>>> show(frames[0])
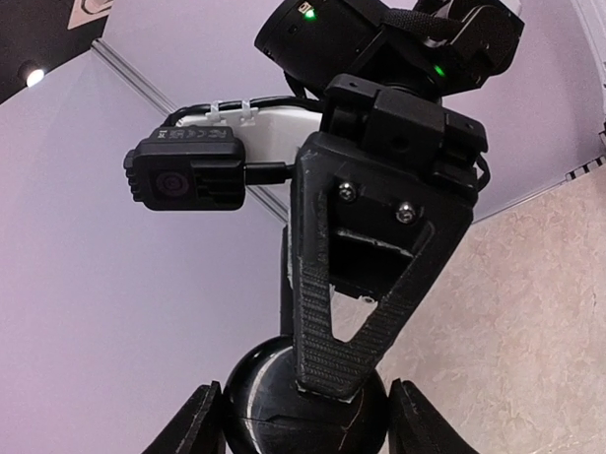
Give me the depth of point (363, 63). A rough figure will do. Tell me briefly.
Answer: Estimated at 17 centimeters.
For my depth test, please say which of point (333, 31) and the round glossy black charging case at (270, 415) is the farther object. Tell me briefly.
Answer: The more distant is point (333, 31).
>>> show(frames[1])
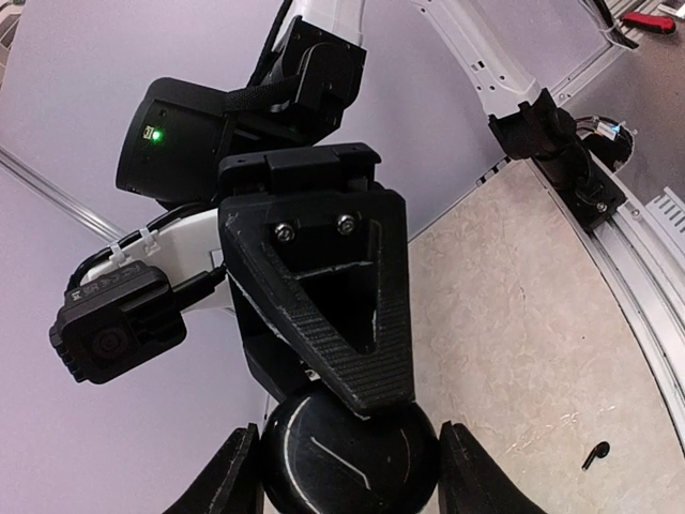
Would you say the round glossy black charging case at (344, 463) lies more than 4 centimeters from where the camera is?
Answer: Yes
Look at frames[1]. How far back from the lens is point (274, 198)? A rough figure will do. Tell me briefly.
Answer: Point (274, 198) sits about 13 centimeters away.
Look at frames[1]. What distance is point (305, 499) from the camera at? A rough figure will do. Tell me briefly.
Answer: Its depth is about 8 centimeters.
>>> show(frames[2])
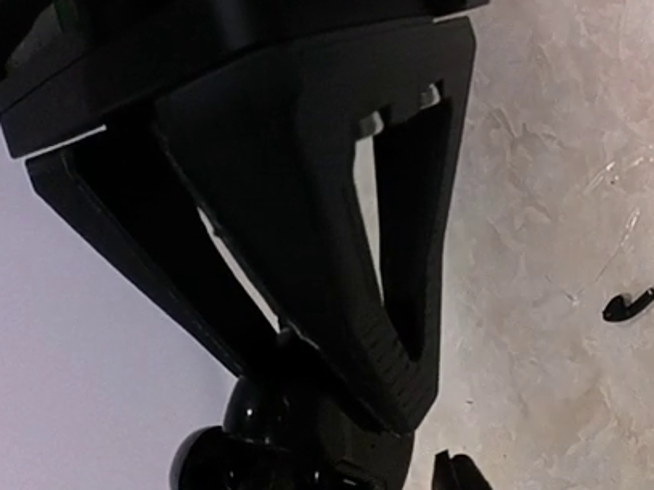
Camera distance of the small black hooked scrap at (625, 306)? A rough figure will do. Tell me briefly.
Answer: Somewhere near 27 centimeters.
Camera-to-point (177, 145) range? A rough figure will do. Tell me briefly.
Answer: The camera is 7 centimeters from point (177, 145).
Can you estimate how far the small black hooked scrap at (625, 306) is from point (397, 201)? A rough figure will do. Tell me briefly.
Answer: About 22 centimeters apart.
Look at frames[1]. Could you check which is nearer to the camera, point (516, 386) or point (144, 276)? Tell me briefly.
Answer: Looks like point (144, 276).
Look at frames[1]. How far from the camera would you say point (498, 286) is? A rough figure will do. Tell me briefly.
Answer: The camera is 48 centimeters from point (498, 286).
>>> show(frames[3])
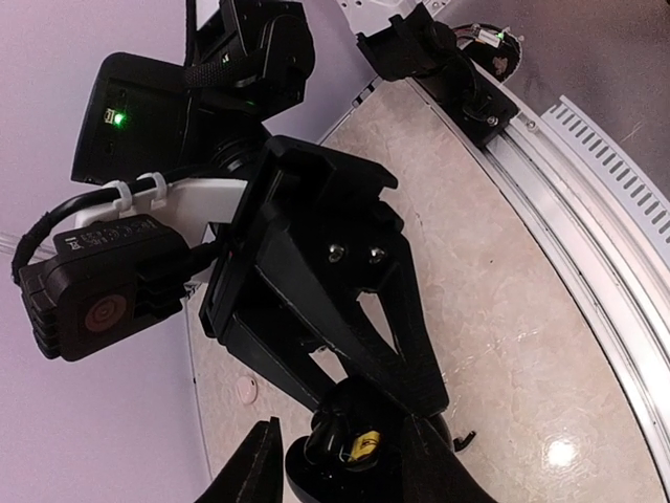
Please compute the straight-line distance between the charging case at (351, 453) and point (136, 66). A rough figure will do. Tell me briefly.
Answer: Roughly 20 centimeters in a straight line.
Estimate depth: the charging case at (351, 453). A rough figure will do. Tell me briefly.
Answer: I'd estimate 10 centimeters.
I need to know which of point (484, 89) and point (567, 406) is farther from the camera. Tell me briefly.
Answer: The more distant is point (484, 89).
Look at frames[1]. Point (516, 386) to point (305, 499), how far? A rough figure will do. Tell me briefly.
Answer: Approximately 37 centimeters.
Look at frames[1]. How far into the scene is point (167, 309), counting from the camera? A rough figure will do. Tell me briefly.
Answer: 13 centimeters from the camera.
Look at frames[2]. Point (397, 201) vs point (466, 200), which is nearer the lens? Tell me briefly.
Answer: Closer: point (397, 201)
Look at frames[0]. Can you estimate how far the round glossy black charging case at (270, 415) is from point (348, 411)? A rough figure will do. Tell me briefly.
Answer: Roughly 2 centimeters.
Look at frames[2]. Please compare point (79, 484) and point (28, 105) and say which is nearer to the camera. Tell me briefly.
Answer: Point (28, 105) is nearer the lens.
